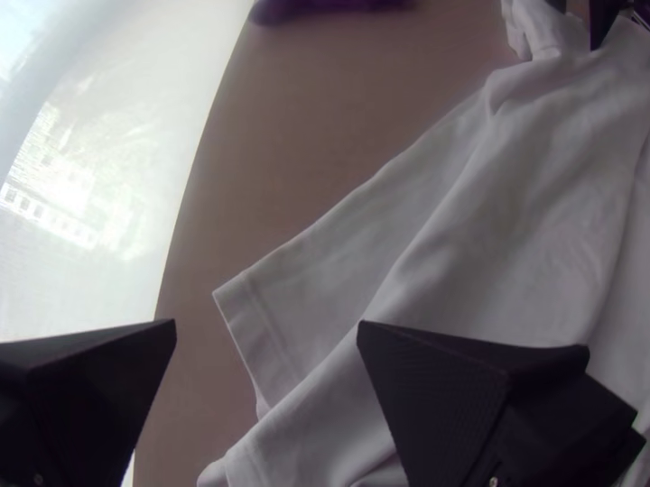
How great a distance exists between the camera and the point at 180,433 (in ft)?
0.634

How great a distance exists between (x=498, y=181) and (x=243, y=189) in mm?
208

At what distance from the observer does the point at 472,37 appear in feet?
0.853

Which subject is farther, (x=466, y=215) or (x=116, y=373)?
(x=466, y=215)

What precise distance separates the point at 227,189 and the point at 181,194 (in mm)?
58

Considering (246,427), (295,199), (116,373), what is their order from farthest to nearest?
(295,199)
(246,427)
(116,373)

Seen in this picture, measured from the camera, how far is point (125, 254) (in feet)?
0.902

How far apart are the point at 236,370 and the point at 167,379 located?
0.219 ft

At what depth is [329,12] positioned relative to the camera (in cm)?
32.7

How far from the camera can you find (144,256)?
0.264 meters

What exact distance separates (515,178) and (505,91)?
0.096 metres

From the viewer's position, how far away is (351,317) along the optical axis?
0.654ft

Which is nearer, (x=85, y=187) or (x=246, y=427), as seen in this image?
(x=246, y=427)

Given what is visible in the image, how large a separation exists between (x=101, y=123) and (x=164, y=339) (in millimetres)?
368

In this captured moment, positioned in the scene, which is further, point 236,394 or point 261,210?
point 261,210

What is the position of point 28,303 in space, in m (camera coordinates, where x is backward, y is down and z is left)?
(-0.214, 0.065, 0.311)

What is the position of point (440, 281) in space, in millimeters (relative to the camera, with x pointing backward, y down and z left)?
(-193, 24, -76)

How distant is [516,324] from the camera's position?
0.559ft

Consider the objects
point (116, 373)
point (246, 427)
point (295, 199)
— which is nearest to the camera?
point (116, 373)

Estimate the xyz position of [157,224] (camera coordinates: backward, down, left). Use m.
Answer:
(-0.275, -0.020, 0.164)

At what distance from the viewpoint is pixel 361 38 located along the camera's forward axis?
0.962 feet

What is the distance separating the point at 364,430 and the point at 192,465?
5.45 inches

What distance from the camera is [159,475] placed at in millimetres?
181
